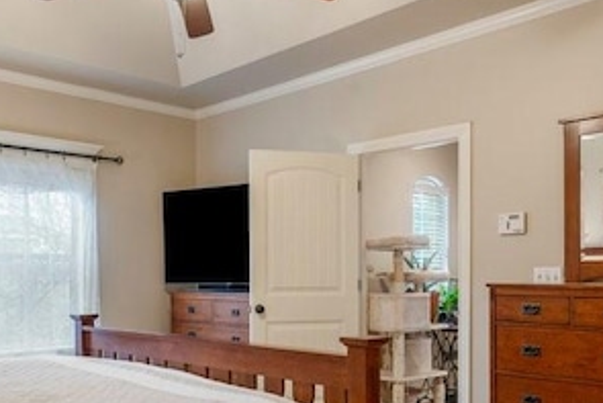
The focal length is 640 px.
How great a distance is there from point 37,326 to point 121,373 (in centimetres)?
236

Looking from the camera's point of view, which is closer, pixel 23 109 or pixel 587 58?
pixel 587 58

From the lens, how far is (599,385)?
9.56 feet

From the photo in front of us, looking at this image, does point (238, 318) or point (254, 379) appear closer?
point (254, 379)

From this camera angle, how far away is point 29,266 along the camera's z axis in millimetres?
4417

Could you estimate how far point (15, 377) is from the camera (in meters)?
2.40

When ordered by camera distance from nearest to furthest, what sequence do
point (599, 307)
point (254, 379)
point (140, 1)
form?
1. point (254, 379)
2. point (599, 307)
3. point (140, 1)

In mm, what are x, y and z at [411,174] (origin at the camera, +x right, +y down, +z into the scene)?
(1020, -218, 6217)

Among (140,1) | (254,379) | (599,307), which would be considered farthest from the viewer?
(140,1)

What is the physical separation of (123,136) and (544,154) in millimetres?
3180

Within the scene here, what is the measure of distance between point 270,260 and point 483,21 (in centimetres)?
195

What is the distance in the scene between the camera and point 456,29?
13.4 ft

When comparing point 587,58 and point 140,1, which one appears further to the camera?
point 140,1

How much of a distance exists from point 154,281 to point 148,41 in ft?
6.27

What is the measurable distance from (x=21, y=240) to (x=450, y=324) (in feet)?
12.0

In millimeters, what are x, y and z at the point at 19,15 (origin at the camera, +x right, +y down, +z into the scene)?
(-1723, -1111, 3941)

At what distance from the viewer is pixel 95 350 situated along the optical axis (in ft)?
10.7

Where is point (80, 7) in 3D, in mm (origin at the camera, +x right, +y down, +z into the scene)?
(-1409, -1205, 4143)

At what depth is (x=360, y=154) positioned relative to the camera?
15.0ft

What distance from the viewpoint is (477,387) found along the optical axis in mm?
3793

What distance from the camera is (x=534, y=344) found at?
3143mm

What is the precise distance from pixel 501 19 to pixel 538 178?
94 cm

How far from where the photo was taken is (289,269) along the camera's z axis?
441 centimetres
